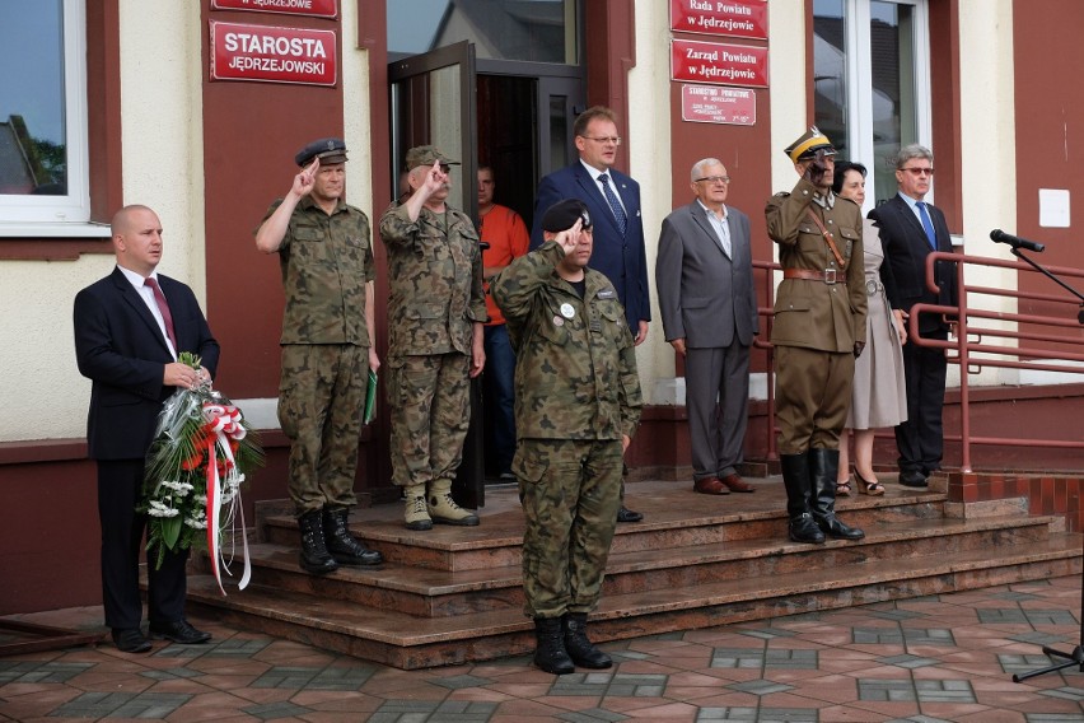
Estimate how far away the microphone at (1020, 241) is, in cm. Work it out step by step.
Edges: (989, 233), (1043, 251)
True span across the line of sight ≈ 22.8 cm
Span in the image = √((1043 - 989)² + (251 - 233)²) = 57 px
Focal length ≈ 1600 px
Distance from the camera = focal length × true span / span in the image = 1600 × 22.8 / 57 = 640.0 cm
